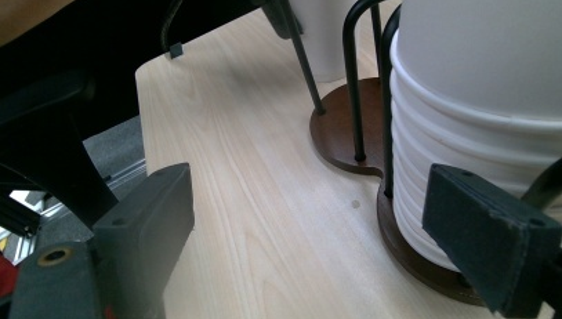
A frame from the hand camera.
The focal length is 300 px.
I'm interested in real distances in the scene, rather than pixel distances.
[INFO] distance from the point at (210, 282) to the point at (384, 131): 15 cm
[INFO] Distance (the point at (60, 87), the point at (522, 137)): 45 cm
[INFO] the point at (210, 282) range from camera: 21 cm
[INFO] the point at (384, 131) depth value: 16 cm
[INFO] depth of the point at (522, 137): 8 cm
